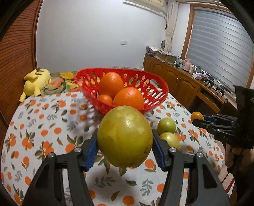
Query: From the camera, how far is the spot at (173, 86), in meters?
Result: 1.534 meters
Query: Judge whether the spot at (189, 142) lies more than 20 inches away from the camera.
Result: nope
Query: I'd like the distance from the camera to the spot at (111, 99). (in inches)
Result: 9.9 inches
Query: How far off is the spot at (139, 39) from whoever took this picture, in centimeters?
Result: 186.6 centimeters
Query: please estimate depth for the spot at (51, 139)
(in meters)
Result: 0.167 meters
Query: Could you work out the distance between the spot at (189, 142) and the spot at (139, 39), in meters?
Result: 2.313 meters
